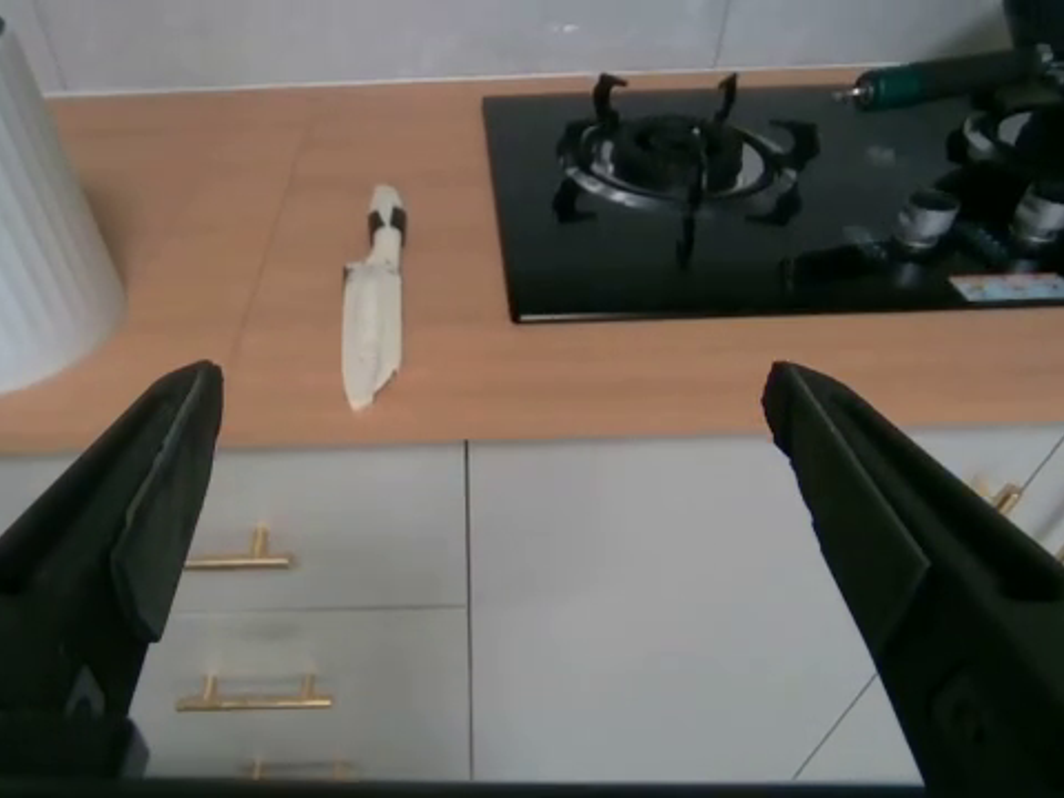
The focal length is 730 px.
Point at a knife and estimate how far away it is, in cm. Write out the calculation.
Position in the image: (373, 324)
Endpoints: (344, 297), (400, 299)
Apparent size = √((400 - 344)² + (299 - 297)²) = 56 px
Actual size ≈ 3.9 cm
Depth = focal length × actual size / apparent size = 730 × 3.9 / 56 = 50.8 cm
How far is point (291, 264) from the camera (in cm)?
55.6
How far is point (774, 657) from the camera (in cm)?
68.9
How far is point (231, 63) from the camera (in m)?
0.84
